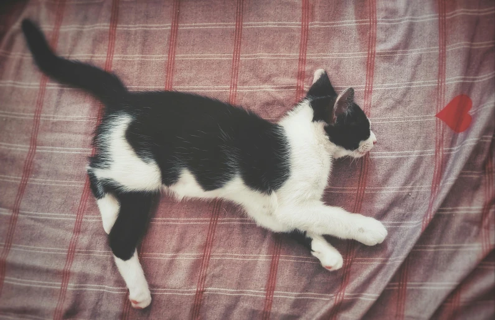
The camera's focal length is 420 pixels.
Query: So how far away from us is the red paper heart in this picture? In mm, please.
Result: The depth is 574 millimeters.
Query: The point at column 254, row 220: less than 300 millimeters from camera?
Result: no
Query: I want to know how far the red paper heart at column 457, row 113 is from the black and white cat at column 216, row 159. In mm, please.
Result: It's about 331 millimeters.
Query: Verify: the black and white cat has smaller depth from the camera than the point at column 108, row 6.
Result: yes
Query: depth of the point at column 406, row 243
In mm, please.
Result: Around 543 millimeters.
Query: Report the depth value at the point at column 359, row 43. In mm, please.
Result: Looks like 609 millimeters.
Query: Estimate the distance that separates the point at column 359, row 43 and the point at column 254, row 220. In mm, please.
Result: Around 295 millimeters, point to point.
